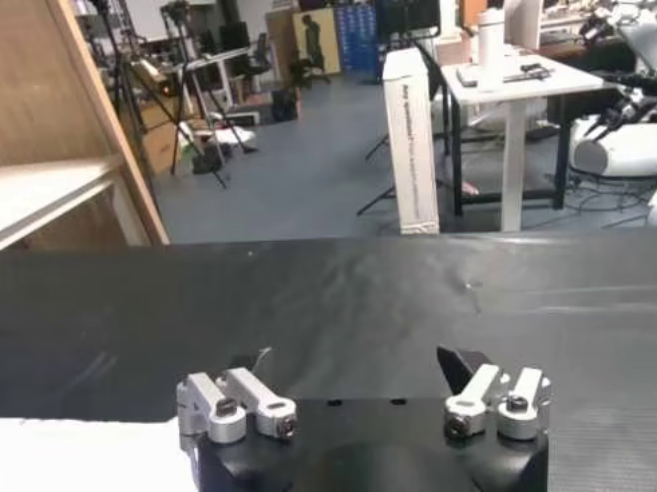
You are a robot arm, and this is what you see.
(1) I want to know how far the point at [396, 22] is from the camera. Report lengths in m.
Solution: roughly 1.951 metres
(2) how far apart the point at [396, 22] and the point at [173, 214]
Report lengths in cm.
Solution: roughly 193.1 centimetres
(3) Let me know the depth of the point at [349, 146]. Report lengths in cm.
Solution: roughly 379.1 centimetres
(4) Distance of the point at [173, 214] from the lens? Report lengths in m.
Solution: roughly 3.063 metres
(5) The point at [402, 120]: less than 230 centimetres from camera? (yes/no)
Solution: yes
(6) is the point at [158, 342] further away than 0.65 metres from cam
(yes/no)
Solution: no
